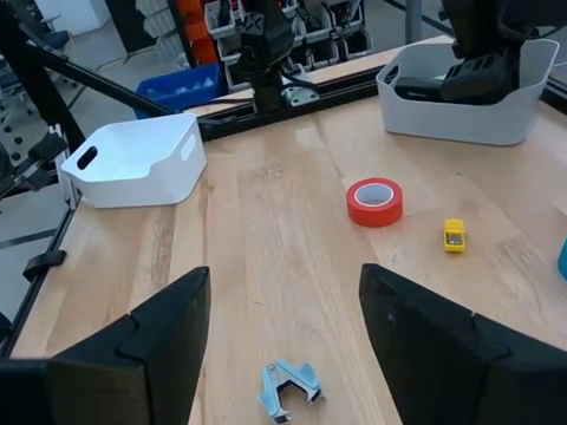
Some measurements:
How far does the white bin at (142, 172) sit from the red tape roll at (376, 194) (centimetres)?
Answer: 32 centimetres.
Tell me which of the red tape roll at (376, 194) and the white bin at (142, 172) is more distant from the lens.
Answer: The white bin.
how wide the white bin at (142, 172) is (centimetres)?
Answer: 21 centimetres.
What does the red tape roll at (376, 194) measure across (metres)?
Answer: 0.06 metres.
